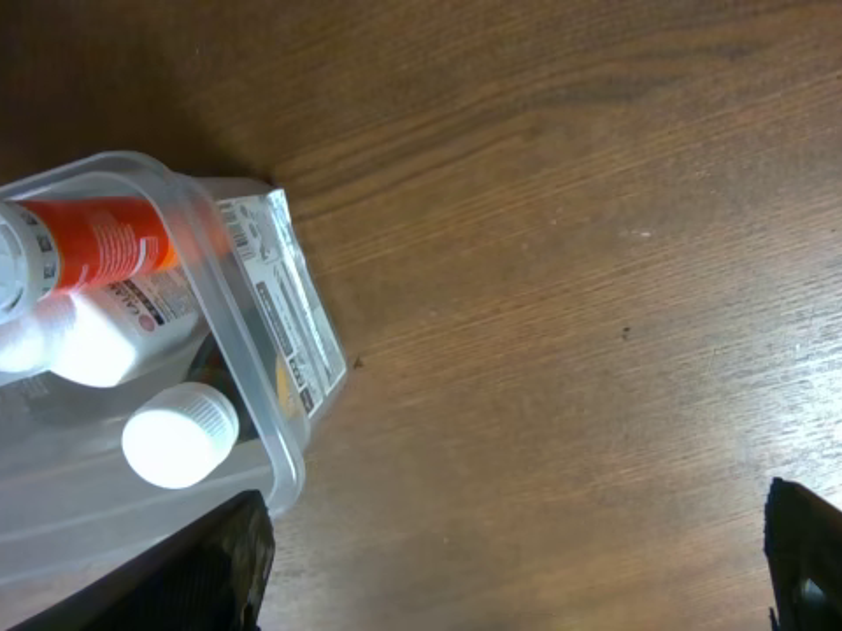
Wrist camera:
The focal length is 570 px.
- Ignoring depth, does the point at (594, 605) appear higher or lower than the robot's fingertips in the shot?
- lower
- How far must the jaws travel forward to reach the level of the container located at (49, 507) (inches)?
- 5.6 in
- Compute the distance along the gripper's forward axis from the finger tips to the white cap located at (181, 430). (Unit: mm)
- 73 mm
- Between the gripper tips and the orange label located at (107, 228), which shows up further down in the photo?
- the gripper tips
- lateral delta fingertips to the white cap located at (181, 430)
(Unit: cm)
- 9.8 cm left
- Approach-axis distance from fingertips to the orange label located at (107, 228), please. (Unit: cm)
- 8.9 cm
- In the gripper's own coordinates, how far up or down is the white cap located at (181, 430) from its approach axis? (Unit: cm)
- 3.5 cm down
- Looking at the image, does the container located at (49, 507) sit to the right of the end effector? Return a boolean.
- false
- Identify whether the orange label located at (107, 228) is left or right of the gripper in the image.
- left
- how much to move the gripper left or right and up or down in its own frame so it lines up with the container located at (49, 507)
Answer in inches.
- 8.8 in left, 5.2 in down
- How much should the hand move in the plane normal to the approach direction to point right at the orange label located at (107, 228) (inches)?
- 4.5 in left, 1.0 in up
